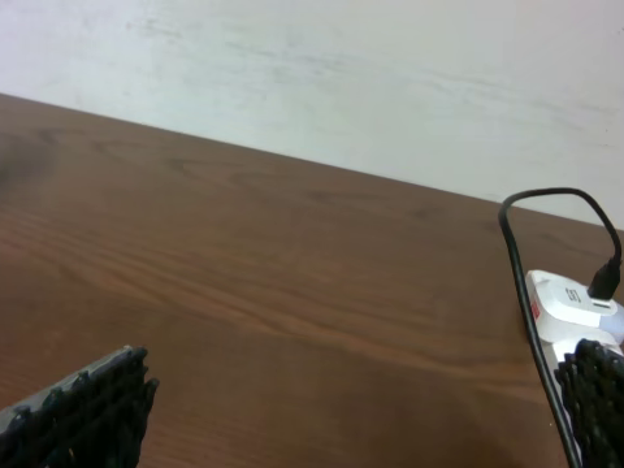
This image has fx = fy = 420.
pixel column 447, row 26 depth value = 50 cm
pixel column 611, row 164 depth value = 53 cm
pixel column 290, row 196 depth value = 52 cm
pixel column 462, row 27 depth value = 50 cm
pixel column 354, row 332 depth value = 34 cm
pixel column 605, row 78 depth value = 48 cm
